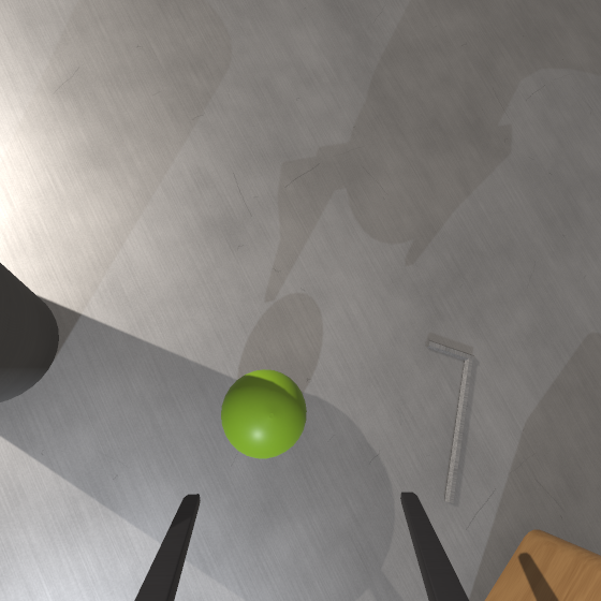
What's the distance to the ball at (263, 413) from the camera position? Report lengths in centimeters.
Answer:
15.5 centimeters
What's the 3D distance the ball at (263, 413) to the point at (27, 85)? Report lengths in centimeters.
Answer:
21.6 centimeters
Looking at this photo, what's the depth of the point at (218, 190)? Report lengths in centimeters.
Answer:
21.5 centimeters
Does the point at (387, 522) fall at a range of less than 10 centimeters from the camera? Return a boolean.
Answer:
False
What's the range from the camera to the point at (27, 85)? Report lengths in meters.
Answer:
0.201 meters
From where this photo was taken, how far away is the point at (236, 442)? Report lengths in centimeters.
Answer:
16.0 centimeters
